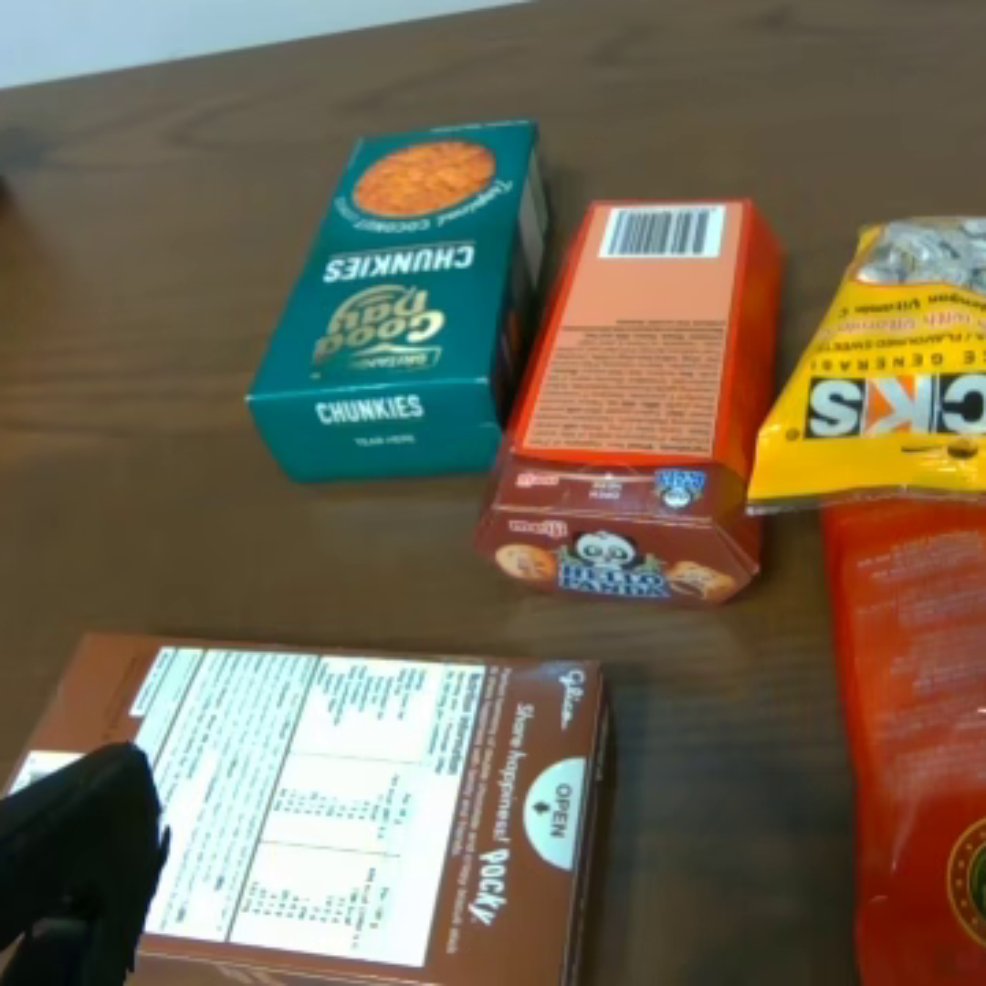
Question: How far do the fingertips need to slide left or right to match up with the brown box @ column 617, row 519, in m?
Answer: The lateral move that lines the hand up with the brown box @ column 617, row 519 is 0.010 m to the right.

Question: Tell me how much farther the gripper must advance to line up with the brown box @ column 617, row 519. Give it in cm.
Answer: Projected onto the approach axis, the distance from the fingertips to the brown box @ column 617, row 519 comes to 13.6 cm.

